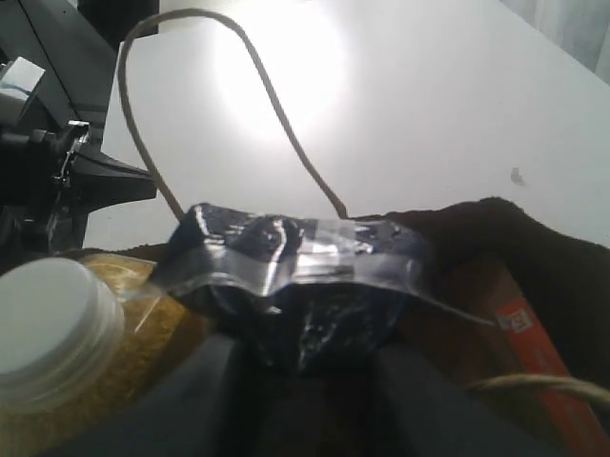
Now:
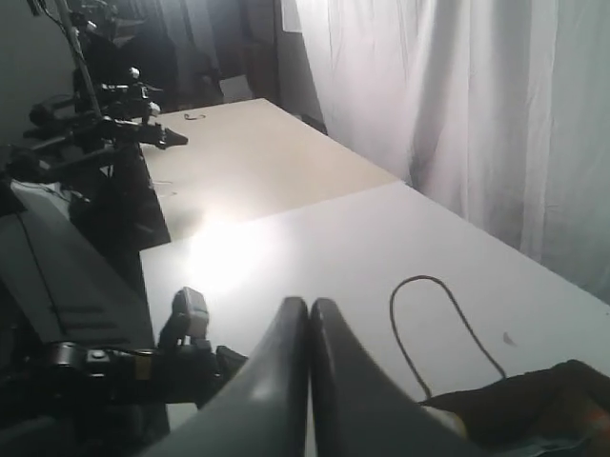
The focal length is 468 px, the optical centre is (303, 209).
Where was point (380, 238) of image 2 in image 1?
[401, 32]
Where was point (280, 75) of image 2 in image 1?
out of view
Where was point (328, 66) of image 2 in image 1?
out of view
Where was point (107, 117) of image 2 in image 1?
out of view
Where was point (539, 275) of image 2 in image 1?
[600, 83]
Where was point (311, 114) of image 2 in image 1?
out of view
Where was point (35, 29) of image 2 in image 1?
out of view
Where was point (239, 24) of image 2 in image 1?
out of view
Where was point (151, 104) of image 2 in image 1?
out of view
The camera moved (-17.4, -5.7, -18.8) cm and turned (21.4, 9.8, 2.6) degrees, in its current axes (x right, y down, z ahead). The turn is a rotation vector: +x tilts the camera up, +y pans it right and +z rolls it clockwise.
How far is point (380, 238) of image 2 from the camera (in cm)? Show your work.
In image 1: (401, 32)
Lens distortion: small
Without the rotation = (401, 32) rotated by (-21.4, -9.8, -2.6) degrees = (311, 214)
Disparity in x = 311 - 380 = -69 px
Pixels from centre = 311 - 303 = 8 px
Depth = (focal length * move right - pixels from centre * move ahead) / disparity = (468 * (-17.4) - 8 * (-18.8)) / (-69) = (-8143.2 - (-150.4)) / (-69) = -7992.8 / (-69) = 115.8 cm
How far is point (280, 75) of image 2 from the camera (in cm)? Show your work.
In image 1: out of view, so can't triangulate
Depth by eye ≈ 357.0 cm
